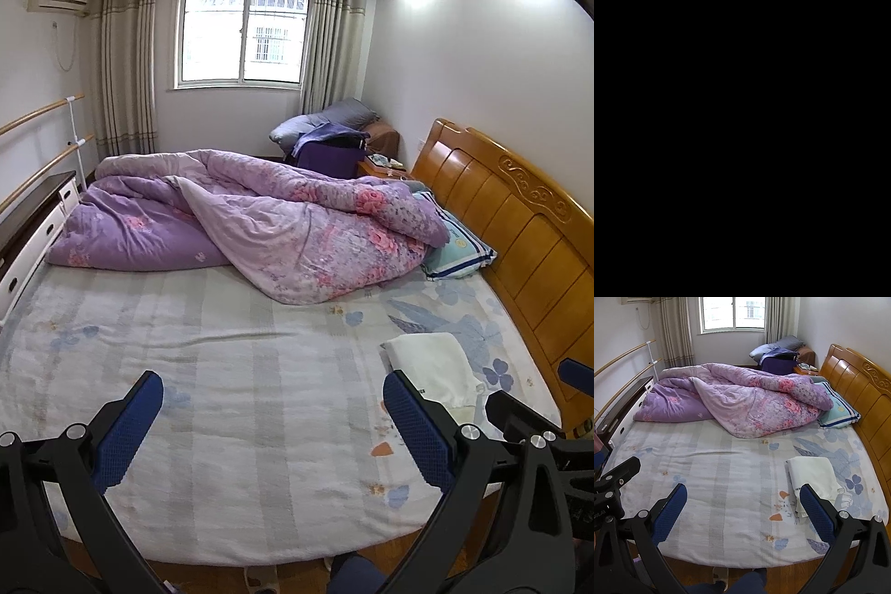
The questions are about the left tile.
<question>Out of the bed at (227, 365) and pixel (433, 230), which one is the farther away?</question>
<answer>Pixel (433, 230) is further away.</answer>
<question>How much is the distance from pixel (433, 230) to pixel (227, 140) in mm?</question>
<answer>That's roughly 2663 millimetres.</answer>
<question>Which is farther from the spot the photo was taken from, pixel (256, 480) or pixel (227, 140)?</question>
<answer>It's pixel (227, 140).</answer>
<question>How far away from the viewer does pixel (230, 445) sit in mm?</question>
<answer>It's 555 millimetres away.</answer>
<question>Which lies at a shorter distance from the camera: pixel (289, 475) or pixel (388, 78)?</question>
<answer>Pixel (289, 475) is closest.</answer>
